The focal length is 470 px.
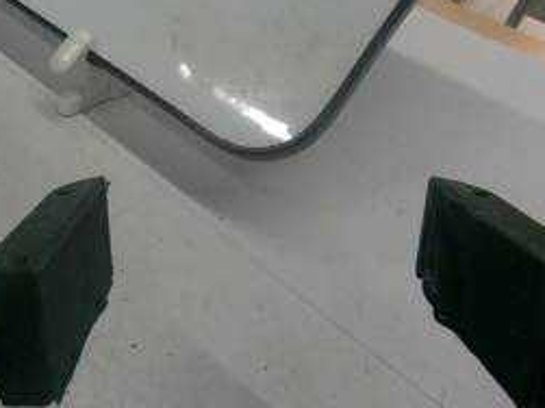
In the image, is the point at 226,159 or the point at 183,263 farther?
the point at 226,159

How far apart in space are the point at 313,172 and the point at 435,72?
0.15 meters

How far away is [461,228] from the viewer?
8.8 centimetres

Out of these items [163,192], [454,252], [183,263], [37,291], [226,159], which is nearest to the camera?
[37,291]

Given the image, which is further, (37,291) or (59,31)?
(59,31)

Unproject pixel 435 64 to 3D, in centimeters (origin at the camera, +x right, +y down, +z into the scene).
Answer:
(10.9, -9.5, 32.8)

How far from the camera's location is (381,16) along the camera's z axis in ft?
0.58

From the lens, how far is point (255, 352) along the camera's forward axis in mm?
161

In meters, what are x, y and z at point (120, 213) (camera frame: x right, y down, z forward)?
(-0.061, 0.004, 0.186)

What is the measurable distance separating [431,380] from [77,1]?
21.6 cm

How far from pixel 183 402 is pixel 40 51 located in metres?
0.20

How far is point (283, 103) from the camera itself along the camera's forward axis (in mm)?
178

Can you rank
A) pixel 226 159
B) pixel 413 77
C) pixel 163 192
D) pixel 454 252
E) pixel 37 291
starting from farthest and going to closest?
1. pixel 413 77
2. pixel 226 159
3. pixel 163 192
4. pixel 454 252
5. pixel 37 291

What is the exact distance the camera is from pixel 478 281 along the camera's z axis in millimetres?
85

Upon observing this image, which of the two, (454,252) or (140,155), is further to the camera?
(140,155)

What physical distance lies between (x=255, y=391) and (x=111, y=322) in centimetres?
5.2

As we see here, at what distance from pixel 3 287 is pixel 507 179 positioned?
9.92 inches

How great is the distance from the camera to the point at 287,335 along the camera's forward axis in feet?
0.55

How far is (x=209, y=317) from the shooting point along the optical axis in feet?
0.54

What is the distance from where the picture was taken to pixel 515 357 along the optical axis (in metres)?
0.08

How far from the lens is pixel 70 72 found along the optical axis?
0.20 meters

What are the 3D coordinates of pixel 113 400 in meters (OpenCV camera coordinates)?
(-0.048, 0.059, 0.139)

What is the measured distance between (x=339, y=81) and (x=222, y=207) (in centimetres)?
7.0
